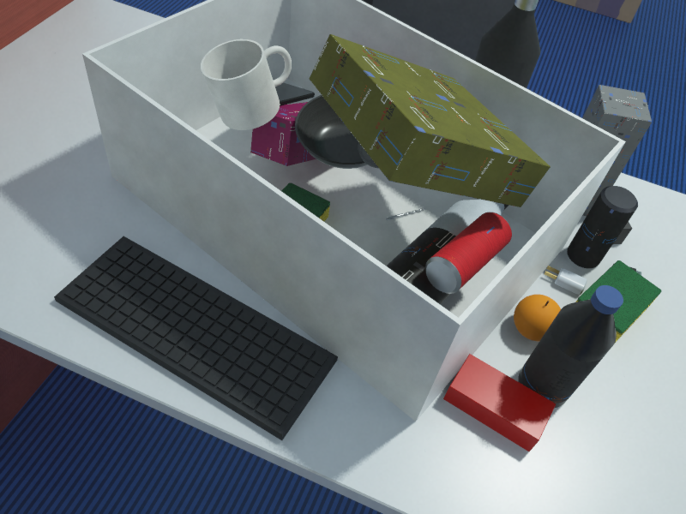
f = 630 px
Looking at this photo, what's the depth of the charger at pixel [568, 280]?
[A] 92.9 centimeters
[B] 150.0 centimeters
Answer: A
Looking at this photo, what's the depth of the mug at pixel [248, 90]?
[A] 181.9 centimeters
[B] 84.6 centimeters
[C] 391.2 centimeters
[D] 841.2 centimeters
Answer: B
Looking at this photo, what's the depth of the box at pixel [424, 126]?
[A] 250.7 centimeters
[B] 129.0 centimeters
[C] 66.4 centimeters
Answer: C
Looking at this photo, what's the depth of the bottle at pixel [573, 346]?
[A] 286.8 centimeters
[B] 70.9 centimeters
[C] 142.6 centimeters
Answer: B
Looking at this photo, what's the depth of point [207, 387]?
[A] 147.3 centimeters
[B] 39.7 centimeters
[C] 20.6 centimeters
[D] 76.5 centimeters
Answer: D
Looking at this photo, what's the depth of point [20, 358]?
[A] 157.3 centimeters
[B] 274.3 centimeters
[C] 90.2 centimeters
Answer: A
